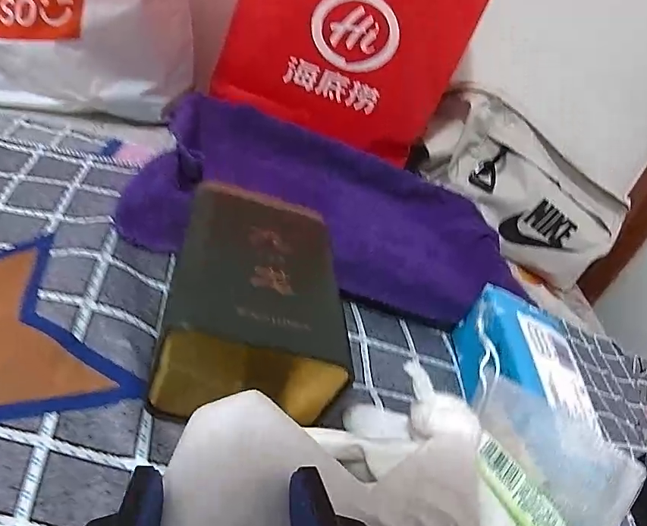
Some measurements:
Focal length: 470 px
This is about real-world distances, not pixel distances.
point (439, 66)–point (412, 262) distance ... 21 centimeters.
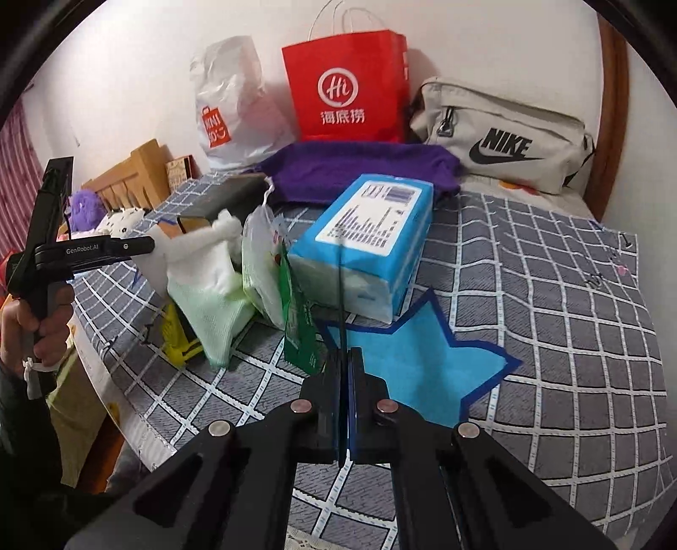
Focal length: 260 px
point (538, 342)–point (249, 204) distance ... 36 centimeters.
